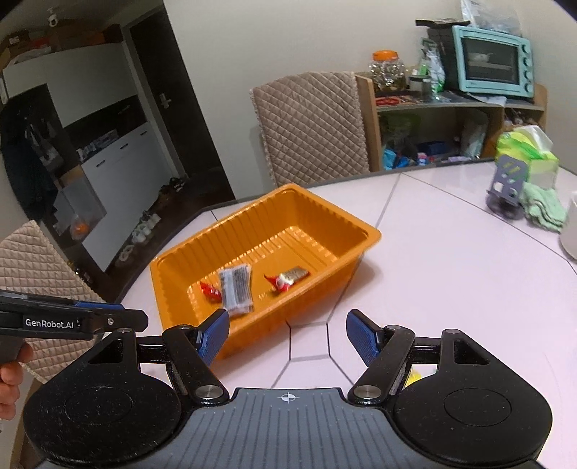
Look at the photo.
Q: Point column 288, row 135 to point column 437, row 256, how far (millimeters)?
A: approx. 888 mm
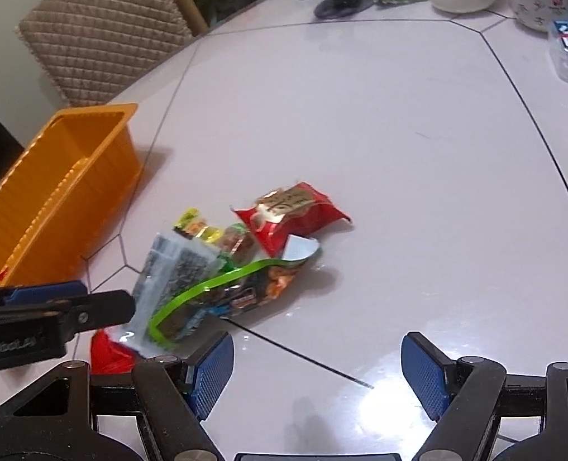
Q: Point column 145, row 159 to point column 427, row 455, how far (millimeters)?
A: approx. 439 mm
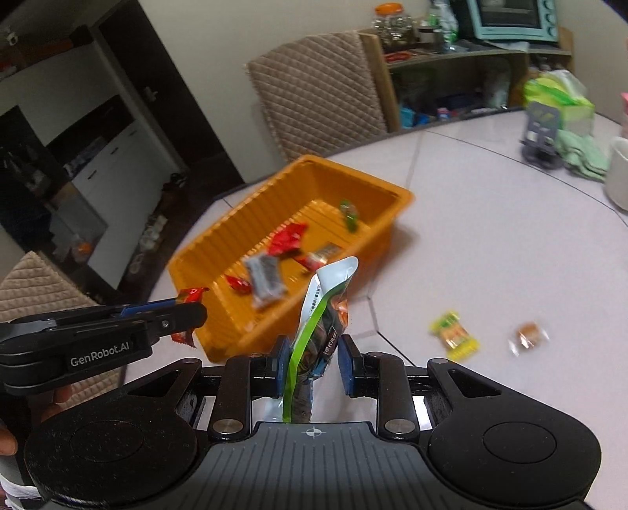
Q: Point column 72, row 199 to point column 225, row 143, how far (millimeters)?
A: approx. 1394 mm
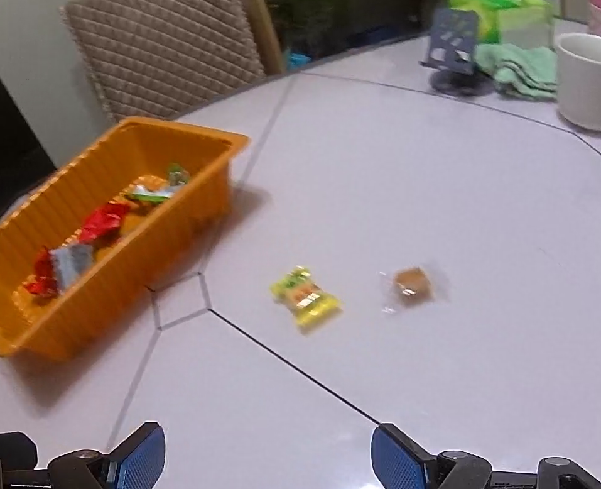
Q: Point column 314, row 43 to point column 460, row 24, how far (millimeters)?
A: approx. 971 mm
